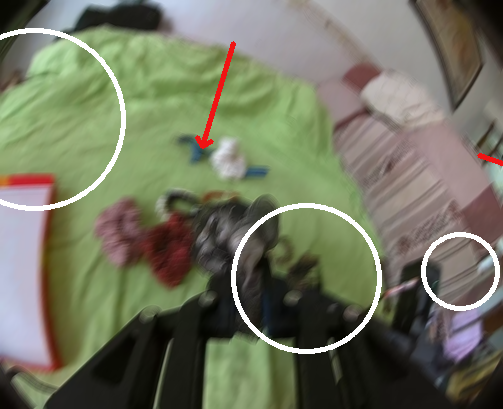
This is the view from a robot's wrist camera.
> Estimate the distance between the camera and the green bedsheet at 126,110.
0.343 meters
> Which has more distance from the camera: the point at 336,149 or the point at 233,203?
the point at 336,149
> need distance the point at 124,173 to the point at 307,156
0.483 meters
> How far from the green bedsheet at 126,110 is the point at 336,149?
0.717 meters
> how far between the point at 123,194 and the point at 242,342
0.269 meters
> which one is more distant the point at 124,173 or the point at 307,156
the point at 307,156
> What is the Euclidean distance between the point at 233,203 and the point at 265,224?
0.027 meters
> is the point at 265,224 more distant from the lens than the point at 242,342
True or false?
false
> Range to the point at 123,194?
0.248 meters
